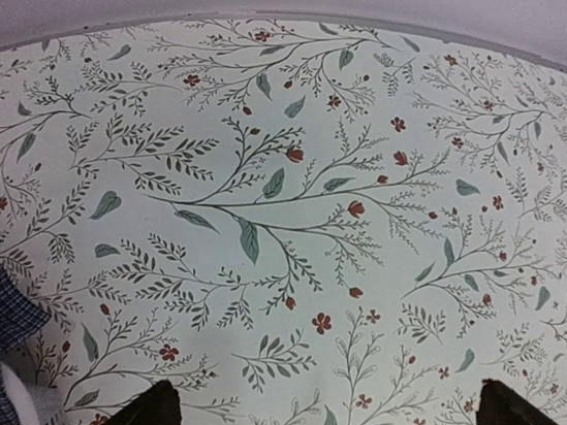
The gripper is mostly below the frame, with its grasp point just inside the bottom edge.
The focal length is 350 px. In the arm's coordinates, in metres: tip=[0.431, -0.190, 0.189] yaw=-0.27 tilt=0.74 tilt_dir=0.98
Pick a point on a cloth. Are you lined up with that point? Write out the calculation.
Cloth: pixel (28, 321)
Spot straight below the gripper: (265, 346)
Error right in the picture ≈ -0.169 m
Error up in the picture ≈ 0.009 m
Picture right, in the arm's axes = (cos(yaw), sin(yaw)) = (cos(-0.27), sin(-0.27)) = (0.964, -0.267)
Picture up, in the arm's axes = (-sin(yaw), cos(yaw)) = (0.267, 0.964)
Move = error right · picture right + error up · picture up = -0.169 · (0.964, -0.267) + 0.009 · (0.267, 0.964) = (-0.161, 0.054) m
New position = tip + move = (0.431, -0.190) + (-0.161, 0.054) = (0.270, -0.136) m
Distance to move = √((-0.161)² + 0.054²) = 0.170 m
Lined up (within 0.02 m)? 0.170 ≥ 0.02, so no
